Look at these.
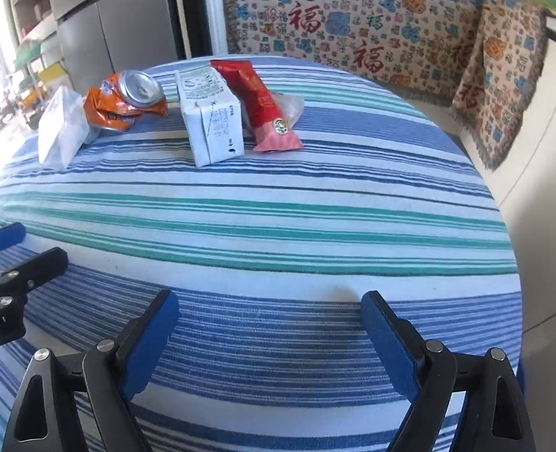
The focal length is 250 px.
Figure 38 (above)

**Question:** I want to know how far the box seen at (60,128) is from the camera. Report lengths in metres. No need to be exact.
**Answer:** 0.16

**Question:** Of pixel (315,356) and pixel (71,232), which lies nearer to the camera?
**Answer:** pixel (315,356)

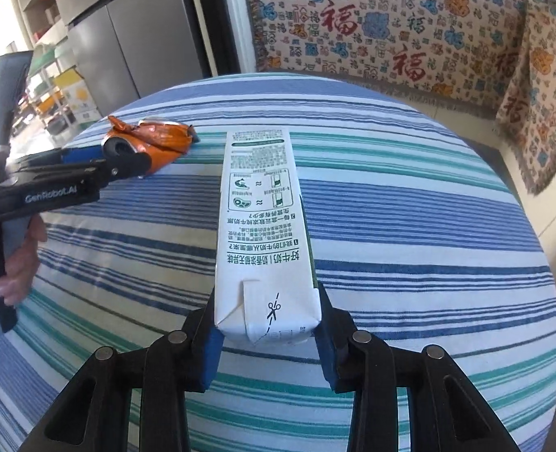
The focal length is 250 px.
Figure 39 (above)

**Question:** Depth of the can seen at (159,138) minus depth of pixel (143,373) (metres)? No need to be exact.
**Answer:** 0.13

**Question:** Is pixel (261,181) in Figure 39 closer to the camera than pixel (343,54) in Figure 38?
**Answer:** yep

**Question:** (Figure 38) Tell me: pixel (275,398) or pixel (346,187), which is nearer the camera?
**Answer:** pixel (275,398)

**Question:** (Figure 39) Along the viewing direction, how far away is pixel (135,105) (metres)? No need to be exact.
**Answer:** 0.32

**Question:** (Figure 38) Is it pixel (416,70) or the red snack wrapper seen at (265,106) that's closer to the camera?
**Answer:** red snack wrapper seen at (265,106)

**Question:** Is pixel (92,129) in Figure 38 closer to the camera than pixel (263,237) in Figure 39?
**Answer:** nope

